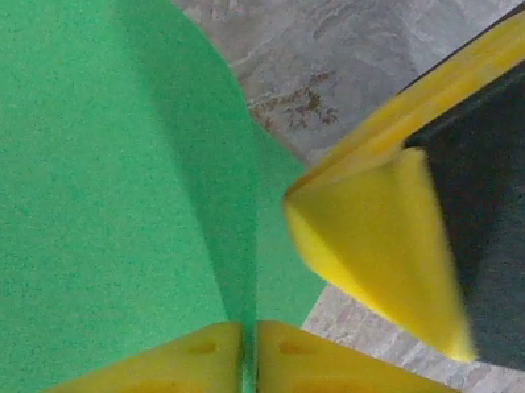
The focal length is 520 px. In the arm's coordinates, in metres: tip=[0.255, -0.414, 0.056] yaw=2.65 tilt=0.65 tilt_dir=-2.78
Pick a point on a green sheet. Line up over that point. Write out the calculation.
Green sheet: pixel (49, 182)
Spot straight below the gripper: (180, 305)
Gap right in the picture ≈ -0.031 m
Gap up in the picture ≈ 0.030 m
Picture right, in the arm's axes = (cos(yaw), sin(yaw)) = (cos(2.65), sin(2.65)) = (-0.882, 0.472)
Picture up, in the arm's axes = (-sin(yaw), cos(yaw)) = (-0.472, -0.882)
Move = gap right × picture right + gap up × picture up = -0.031 × (-0.882, 0.472) + 0.030 × (-0.472, -0.882) = (0.013, -0.041) m
New position = tip + move = (0.255, -0.414) + (0.013, -0.041) = (0.268, -0.455) m
Length of the move = √(0.013² + (-0.041)²) = 0.043 m
Lined up before moving (within 0.02 m)? 0.043 ≥ 0.02, so no
